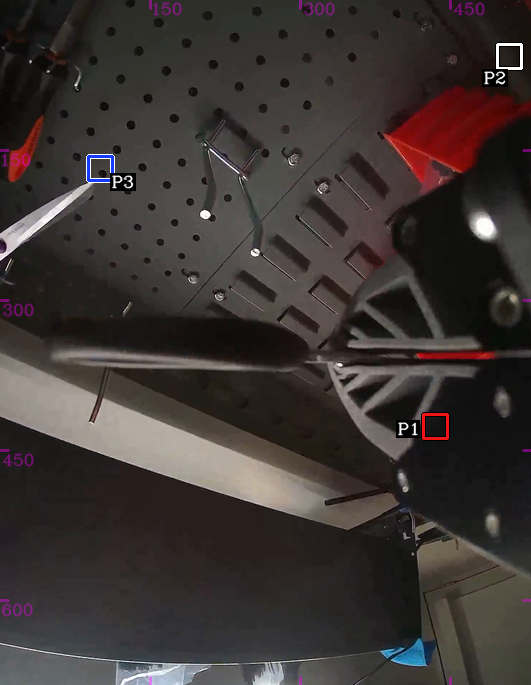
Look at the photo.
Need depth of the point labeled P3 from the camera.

Somewhere near 28.4 cm.

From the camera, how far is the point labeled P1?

The point labeled P1 sits about 7.2 cm away.

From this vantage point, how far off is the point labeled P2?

The camera is 25.0 cm from the point labeled P2.

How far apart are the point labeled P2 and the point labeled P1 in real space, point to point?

approx 36.7 cm

